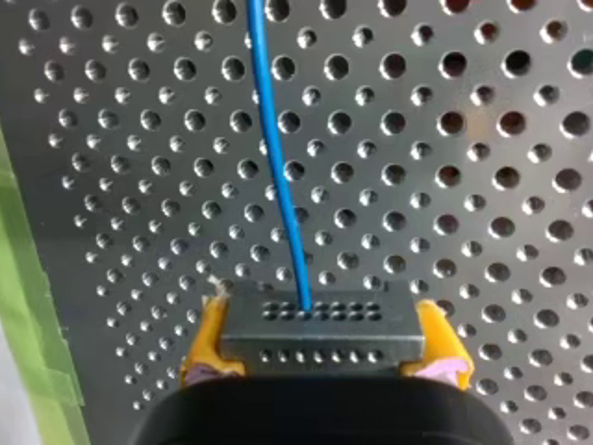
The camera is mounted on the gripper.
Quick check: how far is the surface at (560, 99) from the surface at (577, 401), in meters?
They're about 0.135 meters apart.

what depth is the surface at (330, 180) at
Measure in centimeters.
Around 22.2 centimeters.

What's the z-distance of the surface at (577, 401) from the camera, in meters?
0.238 meters, roughly.

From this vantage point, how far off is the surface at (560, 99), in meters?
It's 0.183 meters away.

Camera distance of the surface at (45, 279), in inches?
I'd estimate 11.7 inches.

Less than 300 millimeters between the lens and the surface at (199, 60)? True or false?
True.

